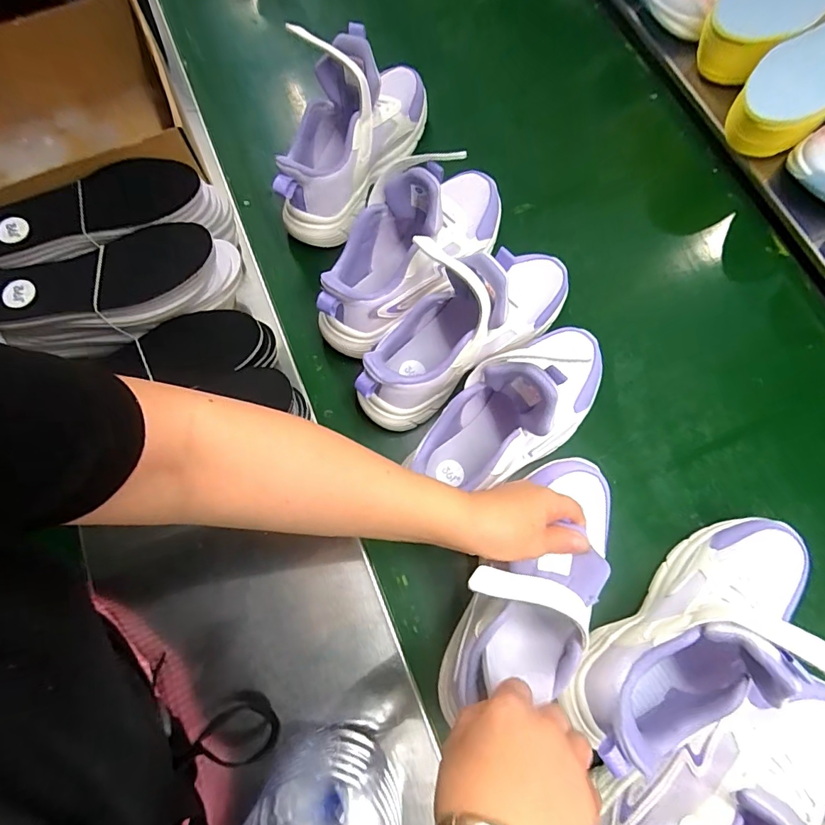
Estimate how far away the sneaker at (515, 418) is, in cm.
42.0
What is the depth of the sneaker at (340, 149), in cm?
51.6
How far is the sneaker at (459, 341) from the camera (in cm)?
44.9
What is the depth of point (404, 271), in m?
0.425
